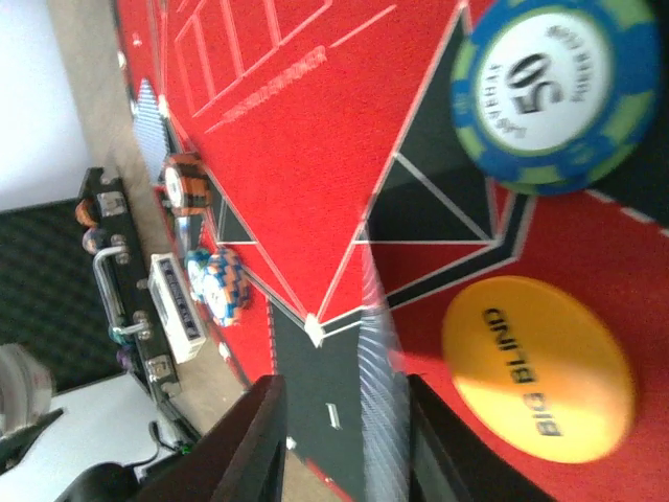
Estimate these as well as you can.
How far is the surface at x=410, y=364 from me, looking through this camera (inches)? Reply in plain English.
From the lens, the surface at x=410, y=364 is about 5.7 inches away.

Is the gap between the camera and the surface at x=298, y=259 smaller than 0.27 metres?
Yep

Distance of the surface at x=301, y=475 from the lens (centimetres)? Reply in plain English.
Seen from the camera, the surface at x=301, y=475 lies at a depth of 25.9 centimetres.

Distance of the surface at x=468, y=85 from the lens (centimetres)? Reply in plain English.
The surface at x=468, y=85 is at a depth of 9.2 centimetres.

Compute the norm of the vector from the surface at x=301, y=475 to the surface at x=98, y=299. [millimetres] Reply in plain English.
The surface at x=301, y=475 and the surface at x=98, y=299 sit about 549 millimetres from each other.

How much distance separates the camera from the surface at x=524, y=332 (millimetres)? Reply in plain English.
The distance between the lens and the surface at x=524, y=332 is 100 millimetres.

